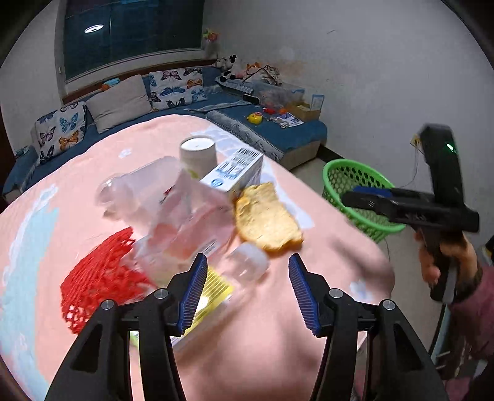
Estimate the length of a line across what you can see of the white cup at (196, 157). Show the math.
True size ≈ 5.2 cm
Edges: (180, 159), (216, 155)
Apparent size = √((216 - 180)² + (159 - 155)²) = 36 px
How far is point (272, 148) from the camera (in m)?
1.160
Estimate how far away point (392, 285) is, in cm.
21.2
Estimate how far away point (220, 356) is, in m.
0.148
